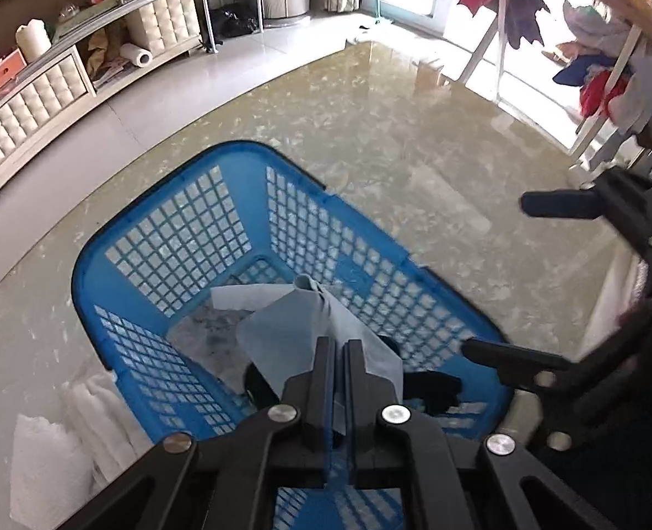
What's the depth of pixel (79, 102) in this frame? Use m.
1.03 m.

Does the light blue cloth at pixel (300, 329) fall at a range of less than 0.09 m from the camera? Yes or no?
No.

farther from camera: the blue plastic basket at pixel (155, 241) than pixel (128, 393)? Yes or no?
Yes.

Tell me if pixel (347, 155) is farther away than pixel (572, 72). Yes or no?
No.

distance from camera to pixel (246, 53)? Use m.
1.33 m.

Work out how far pixel (431, 88) is from the camera's viewpoint. Use m.
0.49 m.

I need to know: is pixel (372, 101) over 0.26 m from the camera? Yes or no?
Yes.

What's the spatial distance between pixel (372, 101) and the light blue cloth at pixel (300, 329)? Use m.
0.44 m.

